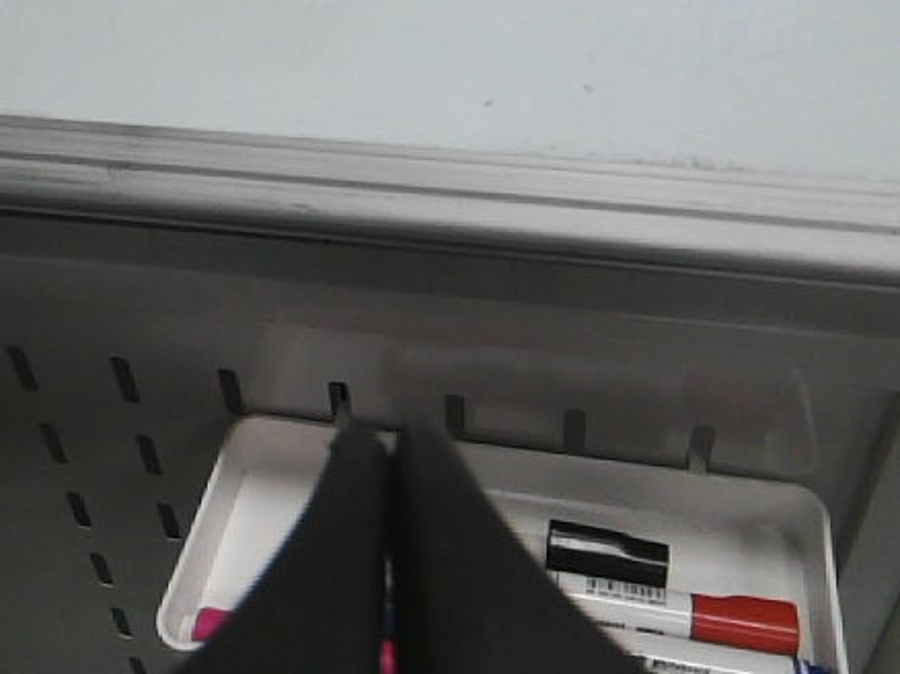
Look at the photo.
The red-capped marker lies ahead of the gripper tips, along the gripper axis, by 14.5 cm.
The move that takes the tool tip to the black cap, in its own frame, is 7.1 cm right, 14.1 cm down and 16.8 cm forward.
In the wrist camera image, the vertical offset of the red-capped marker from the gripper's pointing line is 14.8 cm down.
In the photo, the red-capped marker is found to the right of the gripper.
